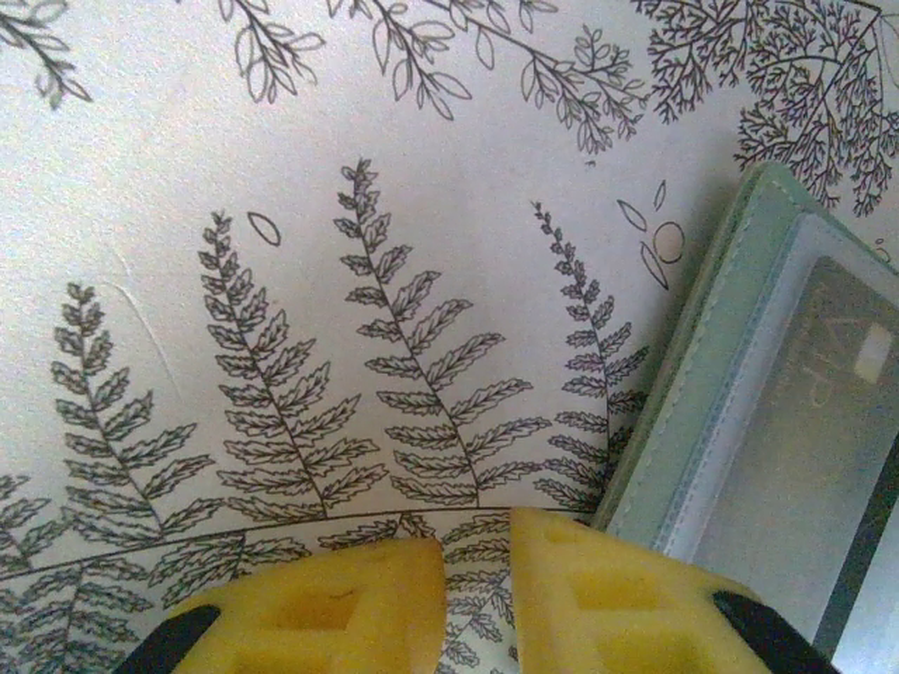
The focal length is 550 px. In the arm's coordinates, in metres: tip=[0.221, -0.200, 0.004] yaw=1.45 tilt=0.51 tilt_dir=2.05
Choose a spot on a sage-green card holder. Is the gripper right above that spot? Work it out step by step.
Sage-green card holder: at (756, 476)
Going straight down, the gripper lands at: (464, 538)
Gap right in the image ~ 0.058 m
Gap up in the image ~ 0.004 m
Image right, in the arm's axes = (cos(yaw), sin(yaw)) = (cos(1.45), sin(1.45)) = (0.121, 0.993)
Image up, in the arm's axes = (-sin(yaw), cos(yaw)) = (-0.993, 0.121)
Move = gap right * image right + gap up * image up = 0.058 * (0.121, 0.993) + 0.004 * (-0.993, 0.121) = (0.003, 0.058) m
New position = tip + move = (0.221, -0.200) + (0.003, 0.058) = (0.224, -0.142) m
Length of the move = sqrt(0.003**2 + 0.058**2) = 0.058 m
Lined up (within 0.02 m)? 0.058 >= 0.02, so no
